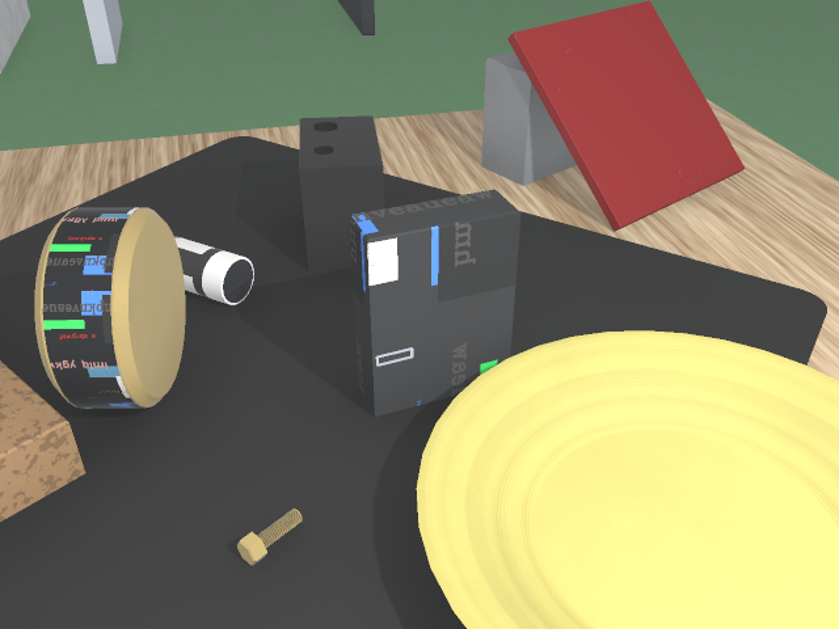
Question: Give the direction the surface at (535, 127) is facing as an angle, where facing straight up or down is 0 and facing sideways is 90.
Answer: 90 deg.

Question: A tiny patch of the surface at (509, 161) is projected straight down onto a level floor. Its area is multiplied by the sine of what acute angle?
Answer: 0 deg.

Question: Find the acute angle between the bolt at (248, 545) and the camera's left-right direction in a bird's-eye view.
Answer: 48 deg.

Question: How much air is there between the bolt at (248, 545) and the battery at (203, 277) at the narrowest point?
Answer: 14.8 cm.

